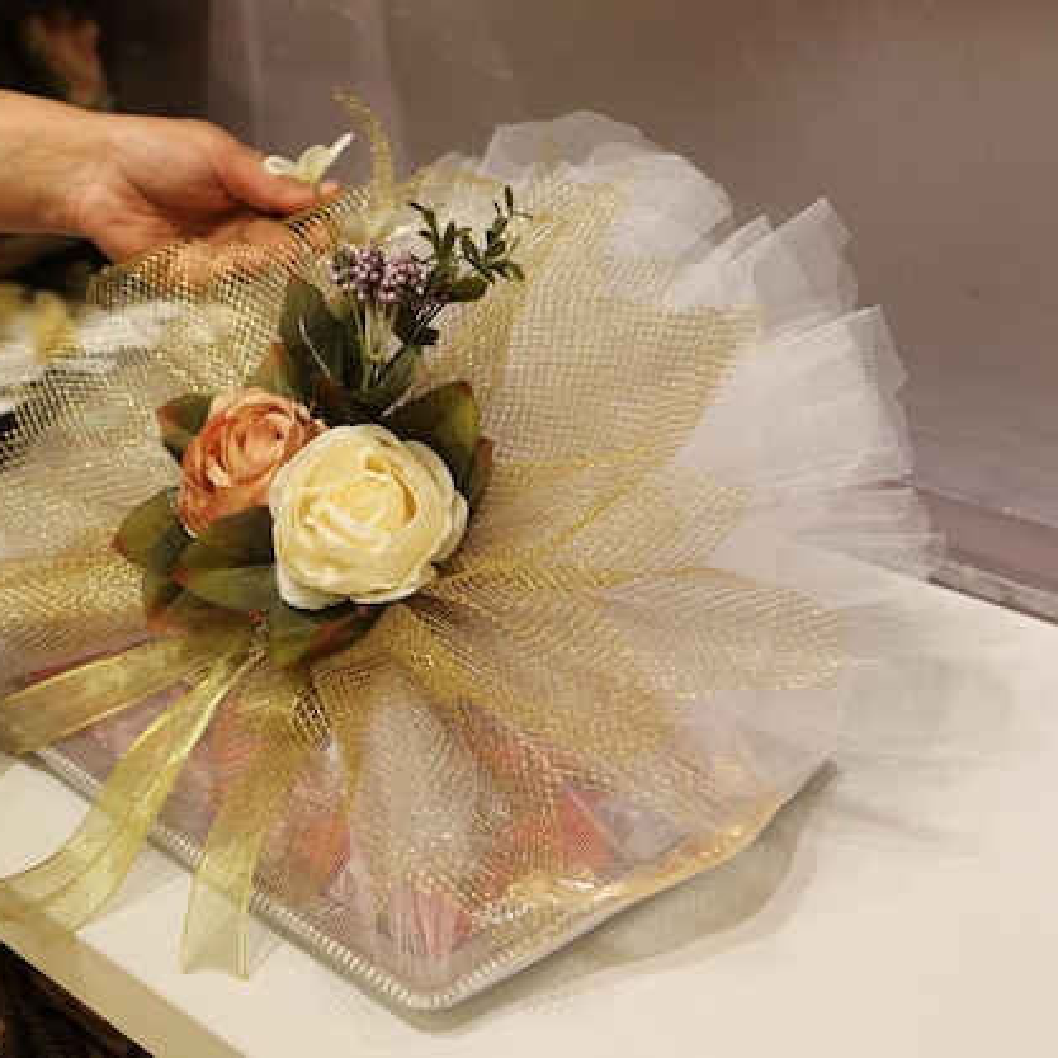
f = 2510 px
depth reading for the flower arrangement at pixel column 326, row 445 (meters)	1.125
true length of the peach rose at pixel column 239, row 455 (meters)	0.075
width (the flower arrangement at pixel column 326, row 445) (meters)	0.141
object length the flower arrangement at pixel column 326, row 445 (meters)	0.252
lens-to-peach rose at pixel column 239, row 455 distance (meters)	1.152
